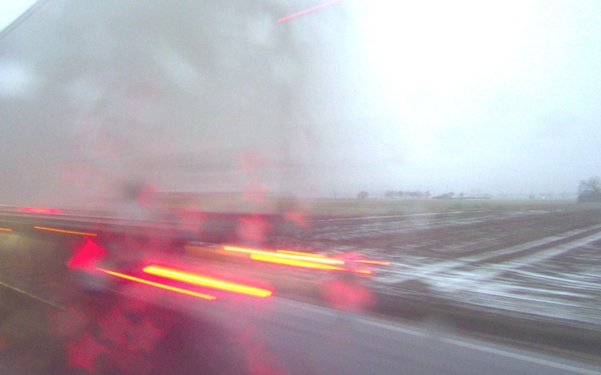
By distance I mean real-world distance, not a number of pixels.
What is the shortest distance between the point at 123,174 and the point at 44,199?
6.06 ft

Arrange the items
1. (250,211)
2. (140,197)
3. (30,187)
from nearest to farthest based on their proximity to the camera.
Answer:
(250,211) → (140,197) → (30,187)

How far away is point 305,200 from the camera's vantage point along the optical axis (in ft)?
7.86

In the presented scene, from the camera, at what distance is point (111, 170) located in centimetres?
372

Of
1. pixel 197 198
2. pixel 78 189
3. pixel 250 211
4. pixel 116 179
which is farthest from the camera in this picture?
pixel 78 189

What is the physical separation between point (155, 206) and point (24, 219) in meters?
2.89

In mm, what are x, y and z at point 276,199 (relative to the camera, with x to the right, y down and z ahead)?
(-149, 72, 2497)

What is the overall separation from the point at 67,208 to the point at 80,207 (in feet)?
1.34

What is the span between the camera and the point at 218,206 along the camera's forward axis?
2831 millimetres

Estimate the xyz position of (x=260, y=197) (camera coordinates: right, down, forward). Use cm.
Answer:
(-25, 6, 256)

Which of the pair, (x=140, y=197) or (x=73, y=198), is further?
(x=73, y=198)

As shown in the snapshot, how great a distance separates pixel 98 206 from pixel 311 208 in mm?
2297

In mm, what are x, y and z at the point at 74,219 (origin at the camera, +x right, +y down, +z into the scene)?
(-2385, 323, 4225)

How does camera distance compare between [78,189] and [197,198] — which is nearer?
[197,198]

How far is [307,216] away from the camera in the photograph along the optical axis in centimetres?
242

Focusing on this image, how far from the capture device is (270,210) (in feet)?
8.59

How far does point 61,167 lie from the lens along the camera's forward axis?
4.55 meters

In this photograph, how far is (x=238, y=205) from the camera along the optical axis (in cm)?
271

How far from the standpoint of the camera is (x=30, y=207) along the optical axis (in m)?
4.94

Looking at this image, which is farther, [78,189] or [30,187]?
[30,187]

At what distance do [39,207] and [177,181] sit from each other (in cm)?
271

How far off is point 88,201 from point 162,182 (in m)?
1.27

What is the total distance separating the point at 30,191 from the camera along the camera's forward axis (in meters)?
4.95
